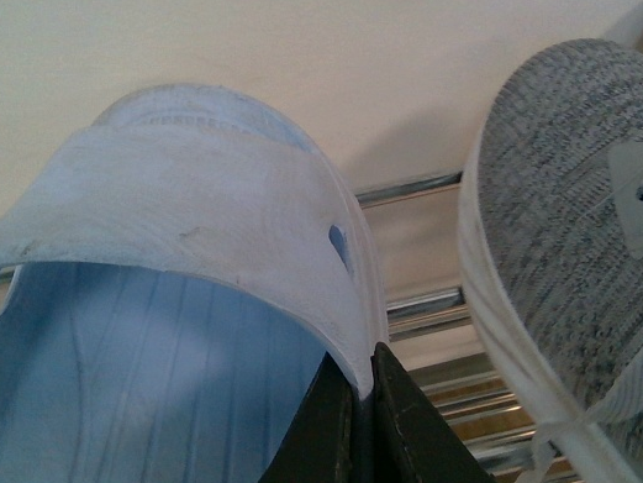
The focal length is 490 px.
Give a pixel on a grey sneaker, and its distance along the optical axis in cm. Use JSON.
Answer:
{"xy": [591, 231], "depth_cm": 13.6}

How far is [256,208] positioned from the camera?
0.092m

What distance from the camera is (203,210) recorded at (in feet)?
0.275

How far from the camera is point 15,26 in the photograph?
17.8 centimetres

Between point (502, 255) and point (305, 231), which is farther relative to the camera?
point (502, 255)

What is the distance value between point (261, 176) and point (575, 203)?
0.314 ft

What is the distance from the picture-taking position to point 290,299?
0.077 meters

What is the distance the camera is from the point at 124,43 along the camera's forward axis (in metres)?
0.190

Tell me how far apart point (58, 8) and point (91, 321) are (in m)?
0.114

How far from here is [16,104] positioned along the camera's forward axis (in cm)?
20.2

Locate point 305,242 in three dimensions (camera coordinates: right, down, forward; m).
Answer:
(-0.003, 0.000, 0.093)

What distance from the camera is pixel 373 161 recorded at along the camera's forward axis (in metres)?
0.264

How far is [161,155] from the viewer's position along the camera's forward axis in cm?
9.9

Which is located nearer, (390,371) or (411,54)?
(390,371)

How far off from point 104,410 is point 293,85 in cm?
15.1

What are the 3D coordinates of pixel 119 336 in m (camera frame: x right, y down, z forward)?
(-0.063, 0.029, 0.151)

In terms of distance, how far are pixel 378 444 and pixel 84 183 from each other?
6.8 cm

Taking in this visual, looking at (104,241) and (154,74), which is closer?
(104,241)
